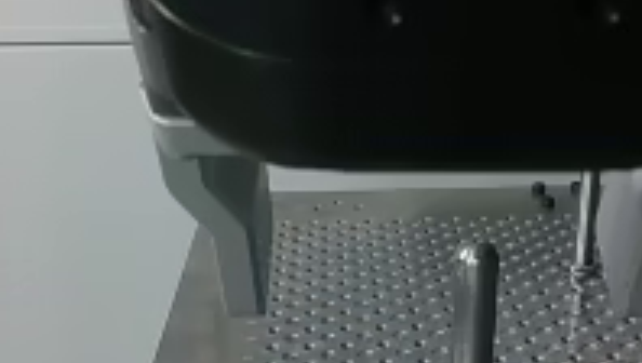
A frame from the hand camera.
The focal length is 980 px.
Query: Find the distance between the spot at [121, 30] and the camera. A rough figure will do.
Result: Maybe 118 cm.
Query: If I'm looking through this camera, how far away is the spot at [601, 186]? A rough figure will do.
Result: Its depth is about 59 cm.
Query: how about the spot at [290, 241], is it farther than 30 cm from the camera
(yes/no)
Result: yes
